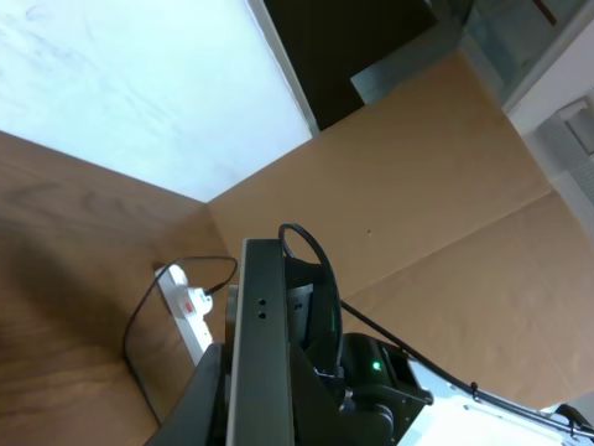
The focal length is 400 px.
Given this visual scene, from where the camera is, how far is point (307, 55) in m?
0.853

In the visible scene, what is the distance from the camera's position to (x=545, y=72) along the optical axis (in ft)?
6.036

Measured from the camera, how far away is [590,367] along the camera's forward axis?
88.8 cm

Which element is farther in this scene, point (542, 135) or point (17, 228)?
point (542, 135)

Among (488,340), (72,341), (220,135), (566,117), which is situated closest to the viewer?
(72,341)

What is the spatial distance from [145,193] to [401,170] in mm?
600

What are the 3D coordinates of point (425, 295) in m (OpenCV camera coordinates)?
(0.297, 0.169, 0.965)

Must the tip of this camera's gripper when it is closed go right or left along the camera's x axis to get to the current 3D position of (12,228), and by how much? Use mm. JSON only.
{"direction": "left", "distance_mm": 316}

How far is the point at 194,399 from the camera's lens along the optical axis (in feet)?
0.216

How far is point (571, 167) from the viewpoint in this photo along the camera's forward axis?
2.887 metres

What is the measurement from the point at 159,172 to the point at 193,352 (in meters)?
0.379

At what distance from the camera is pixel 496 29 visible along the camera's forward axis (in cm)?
279.4

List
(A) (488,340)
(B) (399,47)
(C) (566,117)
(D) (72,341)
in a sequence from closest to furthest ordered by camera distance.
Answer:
(D) (72,341), (A) (488,340), (B) (399,47), (C) (566,117)

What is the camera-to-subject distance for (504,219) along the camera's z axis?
3.088 feet

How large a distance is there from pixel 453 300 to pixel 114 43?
851mm

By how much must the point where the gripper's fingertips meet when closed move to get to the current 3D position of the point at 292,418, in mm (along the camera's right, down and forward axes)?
(7, -2, -30)

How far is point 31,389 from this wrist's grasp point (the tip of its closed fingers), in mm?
379

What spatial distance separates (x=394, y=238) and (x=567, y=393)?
0.481 m

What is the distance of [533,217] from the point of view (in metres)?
0.929

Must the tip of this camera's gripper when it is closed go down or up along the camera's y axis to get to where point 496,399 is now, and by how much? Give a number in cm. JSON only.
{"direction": "down", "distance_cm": 11.5}

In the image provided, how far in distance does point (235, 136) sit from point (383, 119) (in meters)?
0.394

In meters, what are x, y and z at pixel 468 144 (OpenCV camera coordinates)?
(0.398, -0.184, 0.969)

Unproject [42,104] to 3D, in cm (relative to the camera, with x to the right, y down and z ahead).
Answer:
(-32.7, -15.2, 49.0)

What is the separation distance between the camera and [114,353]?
487 mm

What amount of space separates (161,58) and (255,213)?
59.7 centimetres

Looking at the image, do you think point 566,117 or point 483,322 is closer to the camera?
point 483,322

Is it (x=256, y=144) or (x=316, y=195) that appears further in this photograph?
(x=316, y=195)
